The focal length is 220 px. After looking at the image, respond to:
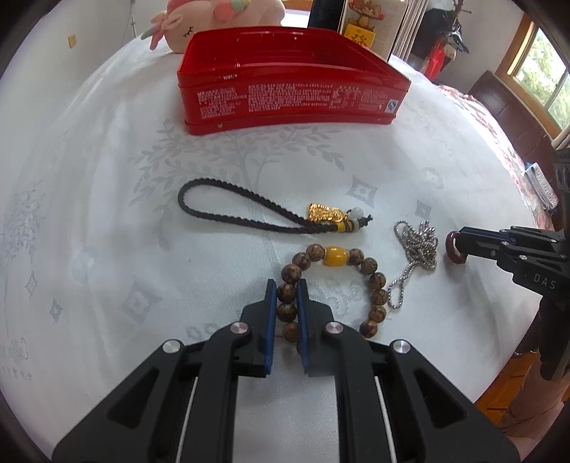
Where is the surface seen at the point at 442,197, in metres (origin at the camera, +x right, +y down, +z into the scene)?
(0.166, -0.039, 0.187)

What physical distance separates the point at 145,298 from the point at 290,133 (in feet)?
0.62

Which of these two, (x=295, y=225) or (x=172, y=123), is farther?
(x=172, y=123)

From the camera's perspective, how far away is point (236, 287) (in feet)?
0.43

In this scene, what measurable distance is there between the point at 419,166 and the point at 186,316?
0.847 feet

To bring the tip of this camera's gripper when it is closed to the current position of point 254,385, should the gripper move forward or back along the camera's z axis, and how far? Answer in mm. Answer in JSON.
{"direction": "back", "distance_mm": 26}

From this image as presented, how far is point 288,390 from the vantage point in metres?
0.10

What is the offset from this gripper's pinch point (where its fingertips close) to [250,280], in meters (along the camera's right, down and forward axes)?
(-0.022, -0.006, 0.003)

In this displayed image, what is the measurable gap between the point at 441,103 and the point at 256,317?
0.55m

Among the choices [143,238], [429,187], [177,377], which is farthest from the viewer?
[429,187]

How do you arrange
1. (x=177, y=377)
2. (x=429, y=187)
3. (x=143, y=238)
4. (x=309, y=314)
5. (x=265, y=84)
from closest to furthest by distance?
(x=177, y=377) → (x=309, y=314) → (x=143, y=238) → (x=265, y=84) → (x=429, y=187)

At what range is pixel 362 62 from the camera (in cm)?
24.2

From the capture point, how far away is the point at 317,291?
0.441 ft

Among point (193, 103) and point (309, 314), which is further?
point (193, 103)

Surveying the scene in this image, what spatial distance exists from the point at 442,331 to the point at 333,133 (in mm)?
210

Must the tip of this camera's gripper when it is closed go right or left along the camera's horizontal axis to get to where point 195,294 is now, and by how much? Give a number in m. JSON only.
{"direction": "left", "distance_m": 0.056}

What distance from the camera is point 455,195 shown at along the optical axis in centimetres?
19.2

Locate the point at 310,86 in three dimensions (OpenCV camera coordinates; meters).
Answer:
(0.023, -0.137, 0.169)

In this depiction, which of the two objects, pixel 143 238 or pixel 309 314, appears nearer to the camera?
pixel 309 314

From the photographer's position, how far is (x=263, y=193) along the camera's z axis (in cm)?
16.2

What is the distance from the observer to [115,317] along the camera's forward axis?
10.8 centimetres

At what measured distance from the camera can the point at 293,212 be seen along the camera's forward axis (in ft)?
0.52

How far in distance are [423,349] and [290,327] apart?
0.10 metres

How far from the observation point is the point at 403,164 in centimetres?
20.0

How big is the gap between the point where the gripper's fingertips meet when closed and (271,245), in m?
0.03

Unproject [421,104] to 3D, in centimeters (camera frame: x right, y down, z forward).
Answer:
(25.3, -24.1, 29.5)

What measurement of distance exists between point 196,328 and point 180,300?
2.1 cm
